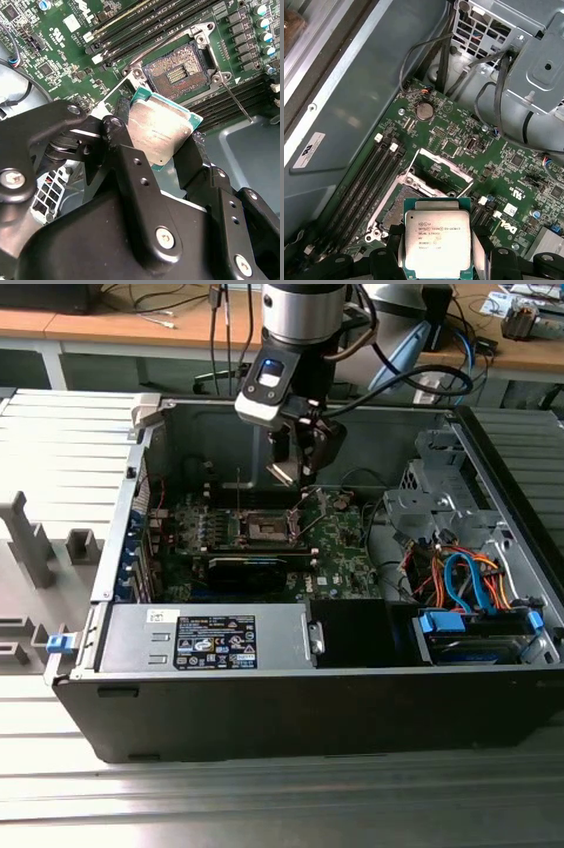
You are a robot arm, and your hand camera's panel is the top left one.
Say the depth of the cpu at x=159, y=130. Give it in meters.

0.144 m.

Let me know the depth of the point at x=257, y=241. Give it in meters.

0.096 m.

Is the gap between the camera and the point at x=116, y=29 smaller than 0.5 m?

Yes.

